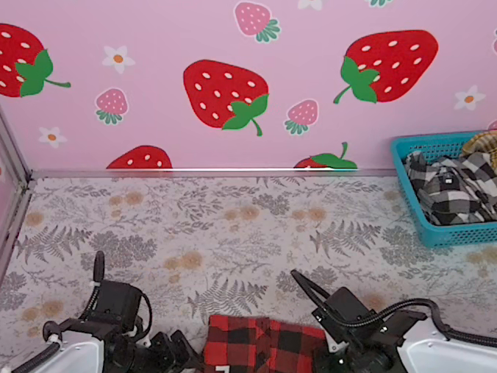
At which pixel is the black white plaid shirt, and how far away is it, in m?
(450, 193), 1.064 m
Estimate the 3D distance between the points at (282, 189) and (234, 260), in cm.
22.3
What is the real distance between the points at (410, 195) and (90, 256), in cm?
65.6
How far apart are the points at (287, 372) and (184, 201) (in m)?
0.47
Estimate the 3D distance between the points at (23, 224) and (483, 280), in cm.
95.3
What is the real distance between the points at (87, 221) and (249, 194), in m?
0.36
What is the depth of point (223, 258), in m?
1.08
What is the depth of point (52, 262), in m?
1.08
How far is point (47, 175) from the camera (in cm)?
124.6
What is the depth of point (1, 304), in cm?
102.0
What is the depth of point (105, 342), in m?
0.65
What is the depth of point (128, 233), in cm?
113.0
